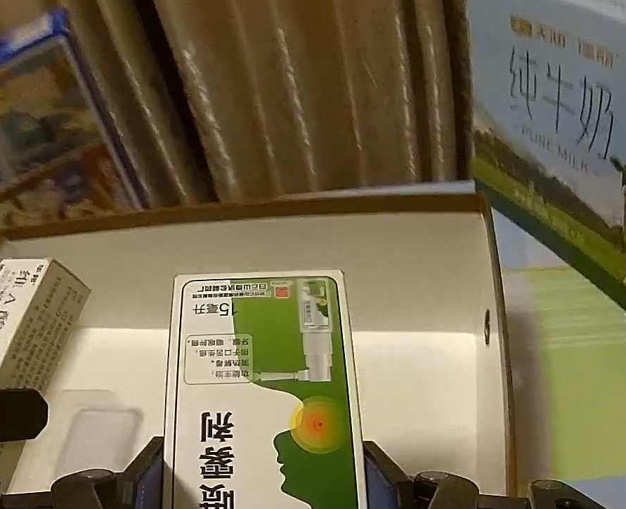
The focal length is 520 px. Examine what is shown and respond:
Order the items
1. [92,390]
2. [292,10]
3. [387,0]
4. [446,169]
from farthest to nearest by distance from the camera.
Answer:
[446,169]
[292,10]
[387,0]
[92,390]

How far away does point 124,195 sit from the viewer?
1.477 feet

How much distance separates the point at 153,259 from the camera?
0.339 m

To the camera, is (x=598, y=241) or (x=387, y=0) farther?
(x=387, y=0)

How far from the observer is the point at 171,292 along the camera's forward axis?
0.361 metres

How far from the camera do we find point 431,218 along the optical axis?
0.283 m

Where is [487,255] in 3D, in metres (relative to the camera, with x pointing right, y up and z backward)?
(0.090, 0.001, -0.262)

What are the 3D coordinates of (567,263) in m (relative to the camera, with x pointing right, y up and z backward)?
(0.200, -0.002, -0.379)

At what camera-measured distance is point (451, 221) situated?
0.280m

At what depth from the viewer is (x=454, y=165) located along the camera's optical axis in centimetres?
134.7

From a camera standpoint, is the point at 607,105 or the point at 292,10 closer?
the point at 607,105

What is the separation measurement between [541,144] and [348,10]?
1004mm

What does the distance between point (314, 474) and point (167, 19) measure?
51.86 inches

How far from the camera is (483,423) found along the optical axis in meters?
0.261

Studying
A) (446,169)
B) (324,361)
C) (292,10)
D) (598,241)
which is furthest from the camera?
(446,169)

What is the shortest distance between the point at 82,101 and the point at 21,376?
0.939ft

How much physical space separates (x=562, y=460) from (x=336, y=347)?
216mm

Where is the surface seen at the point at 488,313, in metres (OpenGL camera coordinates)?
(0.093, -0.029, -0.266)

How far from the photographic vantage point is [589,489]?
251 millimetres

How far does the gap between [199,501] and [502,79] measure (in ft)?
1.135

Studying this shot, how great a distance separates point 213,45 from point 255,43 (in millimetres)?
107

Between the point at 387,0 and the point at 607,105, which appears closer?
the point at 607,105

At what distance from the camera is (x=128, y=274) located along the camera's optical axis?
13.97 inches
